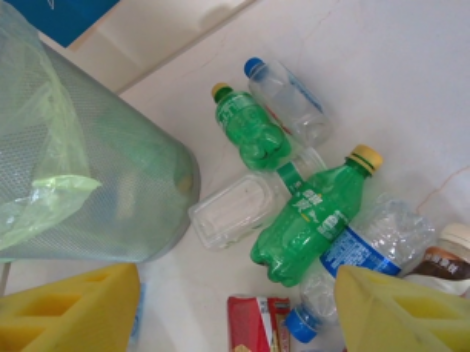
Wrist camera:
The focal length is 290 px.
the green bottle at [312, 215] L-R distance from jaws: 7.0 cm right
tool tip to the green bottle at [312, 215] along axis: 15.5 cm
